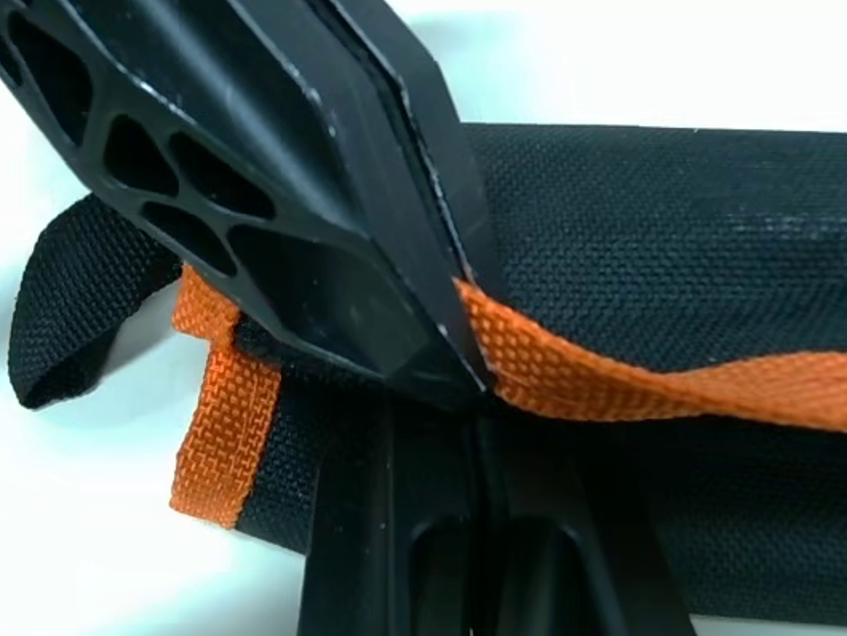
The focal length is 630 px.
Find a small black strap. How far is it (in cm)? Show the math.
Location: (72, 309)
Edge pixels: (24, 273), (113, 341)
Size in pixels = sqrt((113 - 24)^2 + (341 - 273)^2) = 112 px
True size ≈ 1.7 cm
Depth = focal length * true size / size in pixels = 630 * 1.7 / 112 = 9.6 cm
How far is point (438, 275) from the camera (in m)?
0.06
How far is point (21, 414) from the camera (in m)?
0.10
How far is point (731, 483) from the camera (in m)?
0.08
